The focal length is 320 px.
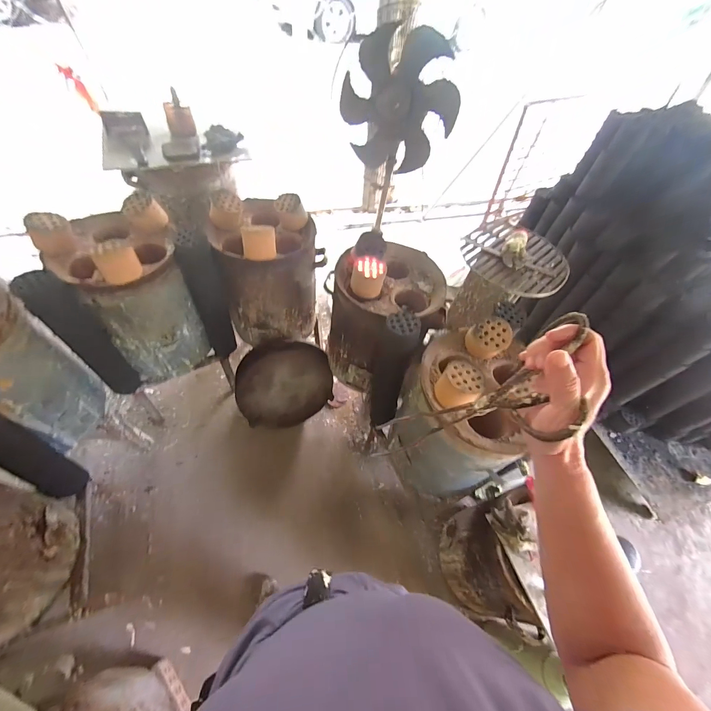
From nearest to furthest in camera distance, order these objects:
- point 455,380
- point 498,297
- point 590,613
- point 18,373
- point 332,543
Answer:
point 590,613 < point 455,380 < point 18,373 < point 498,297 < point 332,543

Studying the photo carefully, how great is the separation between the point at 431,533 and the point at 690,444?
58.79 inches

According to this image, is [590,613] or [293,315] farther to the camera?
[293,315]

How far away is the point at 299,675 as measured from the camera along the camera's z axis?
234mm

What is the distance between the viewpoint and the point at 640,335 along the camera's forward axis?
141.5 cm

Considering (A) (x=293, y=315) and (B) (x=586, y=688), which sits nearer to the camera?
(B) (x=586, y=688)

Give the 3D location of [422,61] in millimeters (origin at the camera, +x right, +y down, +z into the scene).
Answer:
(224, -979, 1072)

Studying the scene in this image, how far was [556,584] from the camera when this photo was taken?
0.31 meters

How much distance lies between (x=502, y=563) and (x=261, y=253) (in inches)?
45.85

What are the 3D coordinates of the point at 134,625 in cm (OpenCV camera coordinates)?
(-76.1, 93.0, 110.8)

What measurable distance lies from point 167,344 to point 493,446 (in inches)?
44.25

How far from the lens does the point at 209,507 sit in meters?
1.38

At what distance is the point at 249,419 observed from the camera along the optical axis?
148.7 centimetres

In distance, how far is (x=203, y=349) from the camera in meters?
1.34

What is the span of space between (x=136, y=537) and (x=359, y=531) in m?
0.87

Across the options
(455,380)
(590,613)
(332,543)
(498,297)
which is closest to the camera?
(590,613)

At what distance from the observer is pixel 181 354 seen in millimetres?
1247

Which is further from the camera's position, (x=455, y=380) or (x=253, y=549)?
(x=253, y=549)

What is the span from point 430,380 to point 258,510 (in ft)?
3.30

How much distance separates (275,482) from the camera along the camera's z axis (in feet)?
4.73

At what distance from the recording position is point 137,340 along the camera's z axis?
111.3 centimetres

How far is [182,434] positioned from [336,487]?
0.75m

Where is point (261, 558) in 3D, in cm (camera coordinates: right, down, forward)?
(-37.8, 81.7, 129.6)
